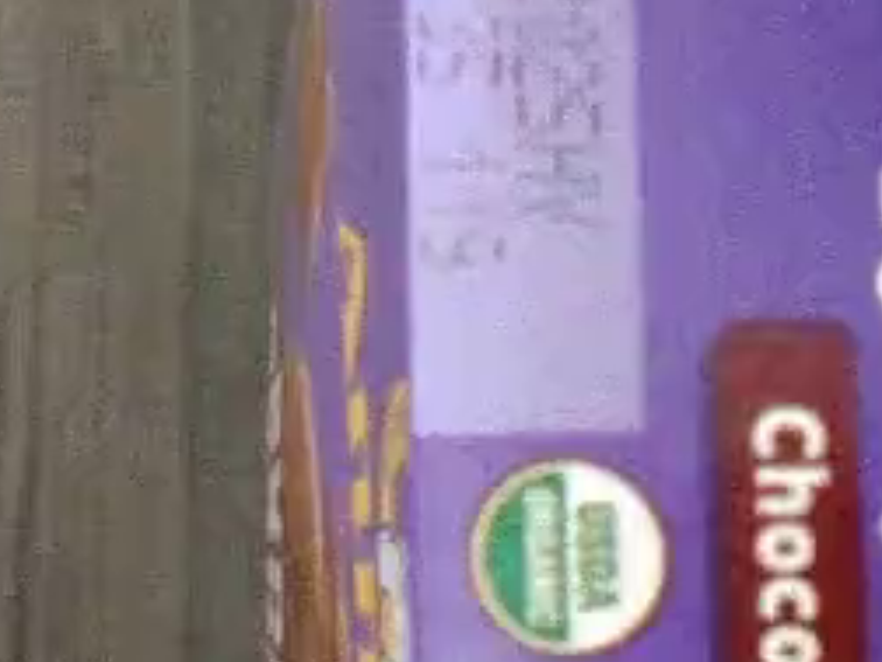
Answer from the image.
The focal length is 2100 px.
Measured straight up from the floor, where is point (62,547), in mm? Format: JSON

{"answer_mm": 0}

